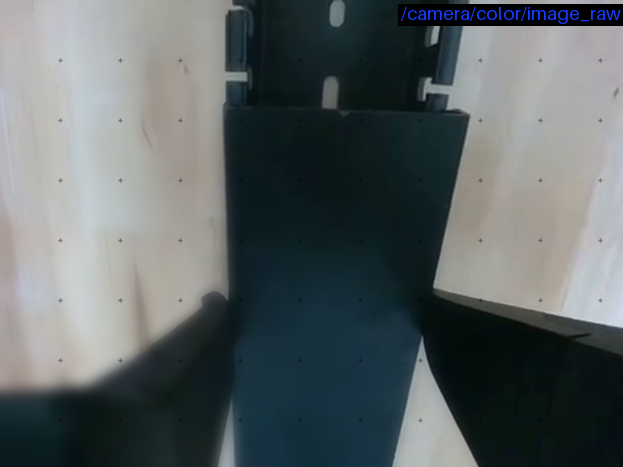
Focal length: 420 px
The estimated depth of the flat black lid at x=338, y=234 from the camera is 95 millimetres.
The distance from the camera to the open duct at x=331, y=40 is 98 millimetres.
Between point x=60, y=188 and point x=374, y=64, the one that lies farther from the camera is point x=60, y=188.
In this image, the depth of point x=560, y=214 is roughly 149 millimetres.
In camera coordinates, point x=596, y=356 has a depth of 61 millimetres.
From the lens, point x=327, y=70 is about 101 millimetres away.
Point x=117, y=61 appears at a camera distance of 135 millimetres.
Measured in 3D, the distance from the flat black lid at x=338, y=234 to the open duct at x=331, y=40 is 44 millimetres.
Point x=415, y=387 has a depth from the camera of 175 millimetres.
